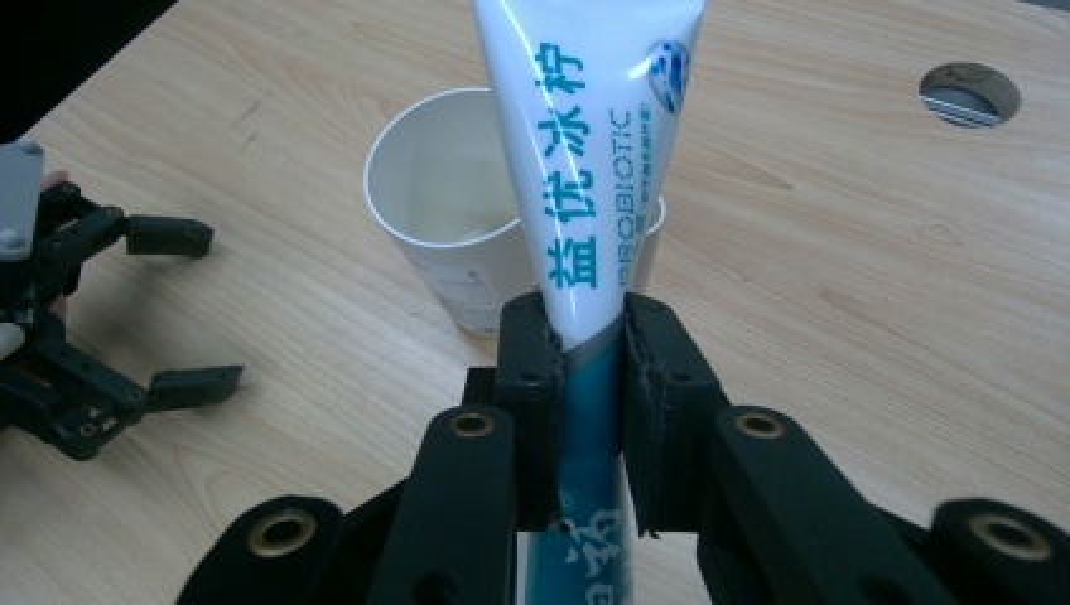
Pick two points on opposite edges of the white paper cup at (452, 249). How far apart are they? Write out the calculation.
Physical size: about 10.4 cm
Opposite edges: (419, 105), (471, 331)
Apparent size = sqrt((471 - 419)^2 + (331 - 105)^2) = 232 px
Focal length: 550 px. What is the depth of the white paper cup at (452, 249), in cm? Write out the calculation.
Distance = focal length * physical size / apparent size = 550 * 10.4 / 232 = 24.7 cm
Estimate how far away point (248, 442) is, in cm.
27.4
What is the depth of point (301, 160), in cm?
35.2
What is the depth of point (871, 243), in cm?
27.7
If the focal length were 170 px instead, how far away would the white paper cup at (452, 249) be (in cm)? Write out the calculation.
Distance = focal length * physical size / apparent size = 170 * 10.4 / 232 = 7.6 cm
